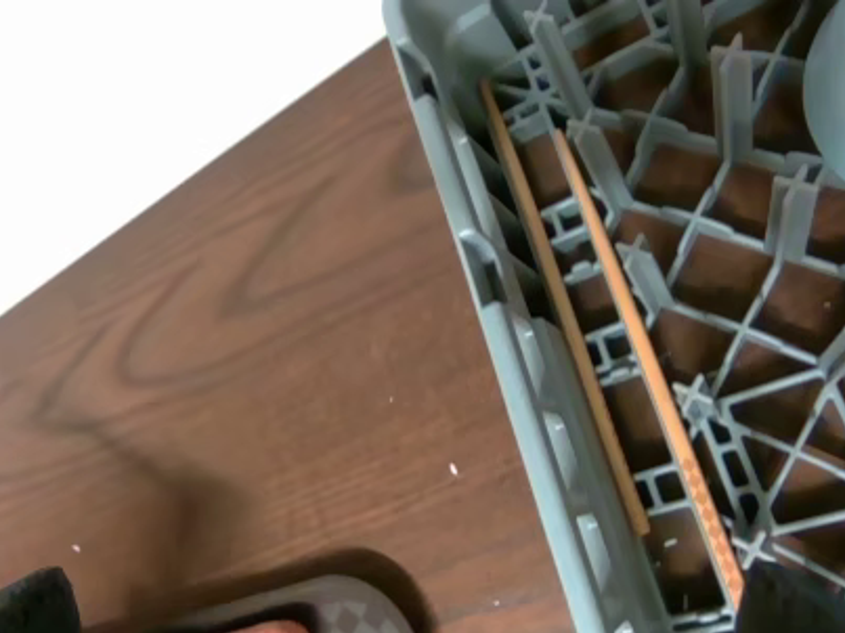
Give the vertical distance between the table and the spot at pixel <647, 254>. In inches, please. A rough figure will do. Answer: Measured up from the table, the spot at pixel <647, 254> is at 1 inch.
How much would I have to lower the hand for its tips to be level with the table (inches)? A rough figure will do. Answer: The tool tip's height over the table is 10 inches.
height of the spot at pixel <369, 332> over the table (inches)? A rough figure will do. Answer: The spot at pixel <369, 332> is 0 inches above the table.
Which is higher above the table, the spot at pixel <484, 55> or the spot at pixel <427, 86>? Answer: The one that's higher is the spot at pixel <427, 86>.
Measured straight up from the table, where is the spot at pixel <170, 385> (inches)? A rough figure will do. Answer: The spot at pixel <170, 385> is 0 inches above the table.
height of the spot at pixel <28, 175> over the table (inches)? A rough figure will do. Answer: Measured up from the table, the spot at pixel <28, 175> is at 3 inches.
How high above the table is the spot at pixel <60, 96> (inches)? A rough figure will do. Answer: The spot at pixel <60, 96> is 4 inches above the table.
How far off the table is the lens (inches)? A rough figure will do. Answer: The camera is 13 inches above the table.
